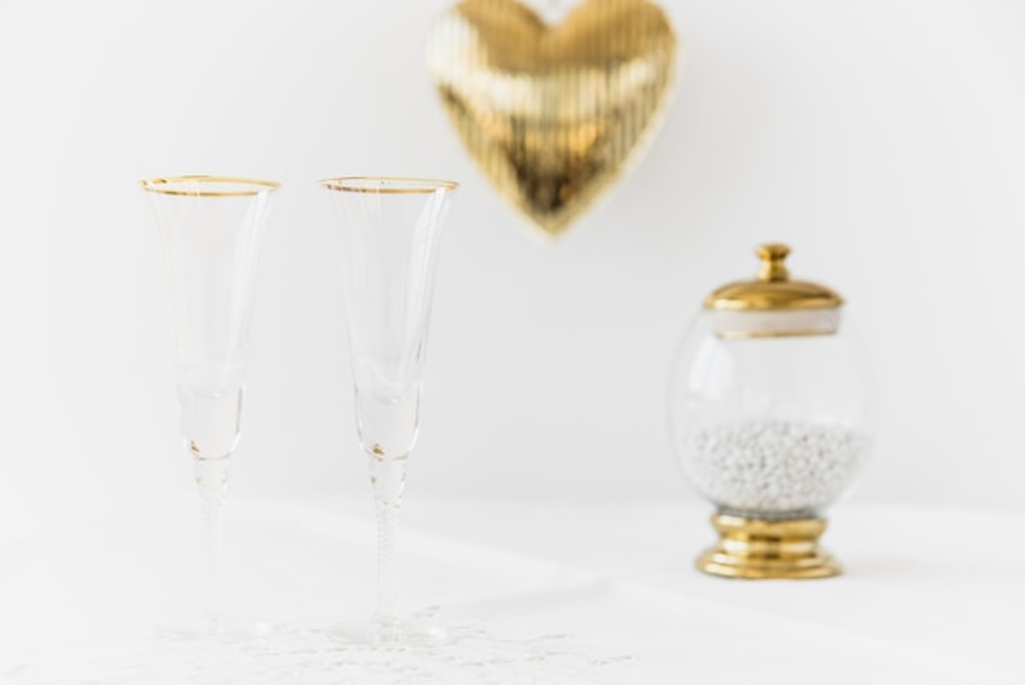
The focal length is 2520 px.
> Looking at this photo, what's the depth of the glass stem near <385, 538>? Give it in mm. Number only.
1306
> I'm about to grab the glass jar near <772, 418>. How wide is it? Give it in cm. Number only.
12.0
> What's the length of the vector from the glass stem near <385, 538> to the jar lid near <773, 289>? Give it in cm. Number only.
33.6
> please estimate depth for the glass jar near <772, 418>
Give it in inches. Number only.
59.4
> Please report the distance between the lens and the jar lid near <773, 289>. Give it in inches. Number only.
59.7
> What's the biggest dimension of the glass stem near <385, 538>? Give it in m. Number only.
0.094
